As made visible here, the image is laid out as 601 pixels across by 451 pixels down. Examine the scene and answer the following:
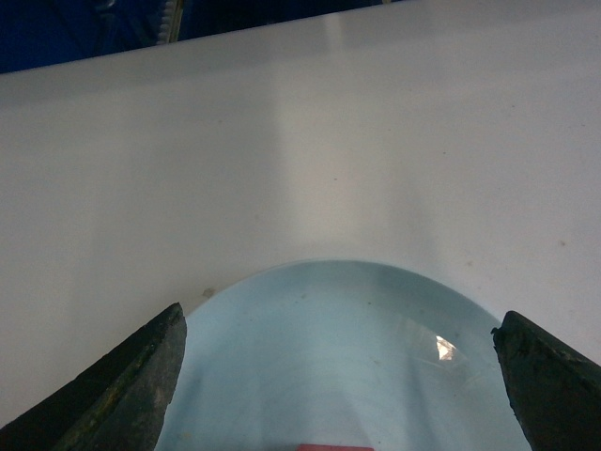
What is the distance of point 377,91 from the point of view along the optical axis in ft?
0.700

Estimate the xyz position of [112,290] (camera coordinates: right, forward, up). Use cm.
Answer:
(-9.7, 18.4, -2.8)

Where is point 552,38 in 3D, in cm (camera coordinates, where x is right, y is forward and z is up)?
(14.2, 21.5, 11.3)

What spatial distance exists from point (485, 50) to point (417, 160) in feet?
0.285

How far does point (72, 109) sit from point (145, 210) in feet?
0.313

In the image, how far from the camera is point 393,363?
0.153 metres

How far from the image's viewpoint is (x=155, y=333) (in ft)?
0.274

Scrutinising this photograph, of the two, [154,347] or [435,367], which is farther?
[435,367]

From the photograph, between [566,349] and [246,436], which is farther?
[246,436]

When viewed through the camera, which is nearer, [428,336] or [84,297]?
[428,336]

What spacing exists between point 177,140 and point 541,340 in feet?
0.652

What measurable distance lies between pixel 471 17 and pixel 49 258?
0.279m

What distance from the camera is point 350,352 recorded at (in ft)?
0.513

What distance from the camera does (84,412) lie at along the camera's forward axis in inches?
2.48

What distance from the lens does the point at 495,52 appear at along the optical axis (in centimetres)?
21.6

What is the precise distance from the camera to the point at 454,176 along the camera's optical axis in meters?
0.189

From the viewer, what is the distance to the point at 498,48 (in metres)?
0.217

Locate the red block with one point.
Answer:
(337, 450)
